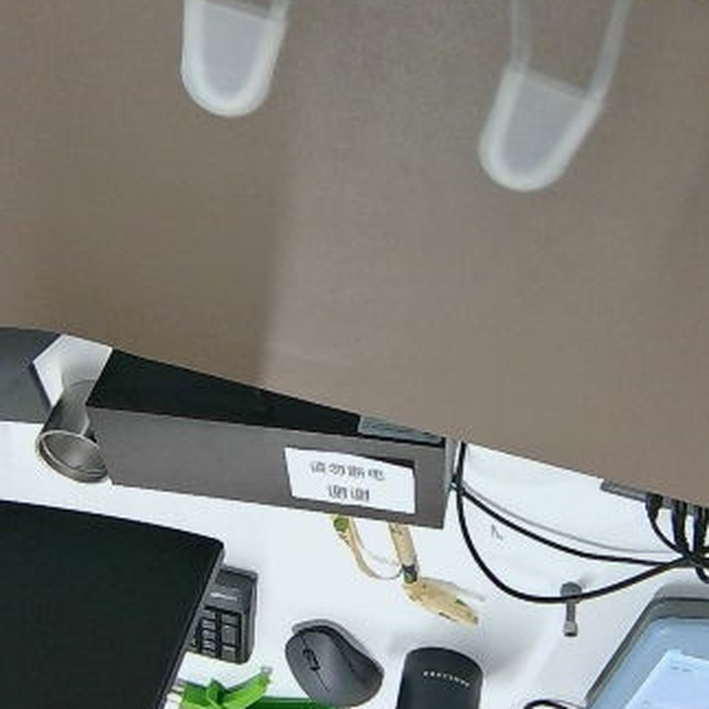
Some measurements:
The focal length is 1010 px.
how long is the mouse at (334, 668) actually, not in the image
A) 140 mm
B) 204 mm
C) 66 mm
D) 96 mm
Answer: D) 96 mm
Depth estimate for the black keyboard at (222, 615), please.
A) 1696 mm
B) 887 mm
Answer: B) 887 mm
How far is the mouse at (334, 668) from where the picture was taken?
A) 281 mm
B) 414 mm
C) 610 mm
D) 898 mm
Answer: D) 898 mm
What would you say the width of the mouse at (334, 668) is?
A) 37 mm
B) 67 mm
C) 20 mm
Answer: B) 67 mm
